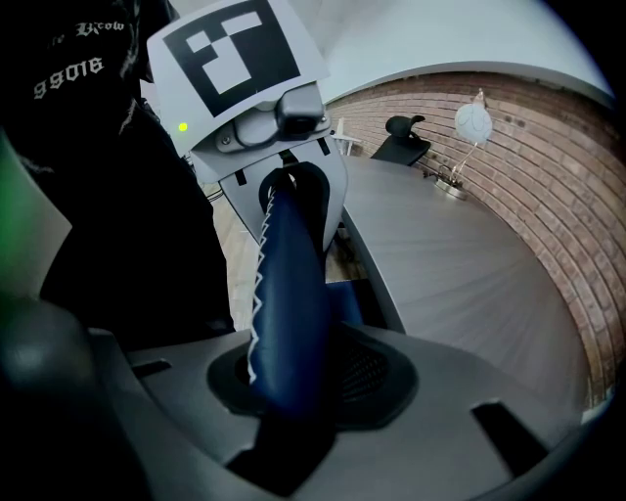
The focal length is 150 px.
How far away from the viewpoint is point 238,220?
1.406 m

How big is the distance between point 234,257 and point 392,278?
1.161 metres

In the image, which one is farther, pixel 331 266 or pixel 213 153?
pixel 331 266

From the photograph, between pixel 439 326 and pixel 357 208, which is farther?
pixel 357 208

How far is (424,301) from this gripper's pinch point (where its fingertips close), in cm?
11.8

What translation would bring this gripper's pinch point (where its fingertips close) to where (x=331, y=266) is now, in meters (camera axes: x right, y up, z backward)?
(0.140, -0.082, -0.959)

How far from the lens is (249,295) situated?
2.867ft

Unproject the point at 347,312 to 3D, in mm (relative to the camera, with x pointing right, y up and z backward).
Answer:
(104, -193, -414)

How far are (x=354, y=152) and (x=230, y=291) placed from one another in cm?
211.7

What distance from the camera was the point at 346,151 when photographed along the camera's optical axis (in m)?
1.612

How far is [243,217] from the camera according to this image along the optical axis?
0.352ft

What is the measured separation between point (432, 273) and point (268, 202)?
19.5 centimetres

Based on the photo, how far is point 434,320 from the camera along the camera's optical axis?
0.346 feet

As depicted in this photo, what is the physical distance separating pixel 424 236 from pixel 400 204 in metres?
0.096

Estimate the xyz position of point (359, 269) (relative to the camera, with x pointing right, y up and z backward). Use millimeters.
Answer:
(348, -159, -1064)

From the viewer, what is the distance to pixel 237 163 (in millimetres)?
88

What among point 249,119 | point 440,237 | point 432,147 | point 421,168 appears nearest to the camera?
point 249,119

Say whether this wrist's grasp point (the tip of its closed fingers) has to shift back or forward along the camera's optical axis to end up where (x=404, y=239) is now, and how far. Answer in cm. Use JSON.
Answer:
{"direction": "forward", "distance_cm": 7.9}

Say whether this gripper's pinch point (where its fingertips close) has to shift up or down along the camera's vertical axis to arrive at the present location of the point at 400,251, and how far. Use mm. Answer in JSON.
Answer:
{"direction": "up", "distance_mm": 48}

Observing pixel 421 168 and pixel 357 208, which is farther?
pixel 421 168

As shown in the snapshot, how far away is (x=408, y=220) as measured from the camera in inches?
8.75

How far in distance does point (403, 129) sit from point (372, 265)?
3.134 ft

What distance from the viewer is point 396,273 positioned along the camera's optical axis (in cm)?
14.3

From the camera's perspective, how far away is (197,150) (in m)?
0.071

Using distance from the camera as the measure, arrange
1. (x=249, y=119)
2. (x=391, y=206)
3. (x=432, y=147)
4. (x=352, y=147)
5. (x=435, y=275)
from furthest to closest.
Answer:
(x=352, y=147) → (x=432, y=147) → (x=391, y=206) → (x=435, y=275) → (x=249, y=119)

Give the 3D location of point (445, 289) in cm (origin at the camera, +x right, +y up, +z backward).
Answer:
(15.0, -4.6, -13.0)

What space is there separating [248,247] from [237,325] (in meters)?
0.631
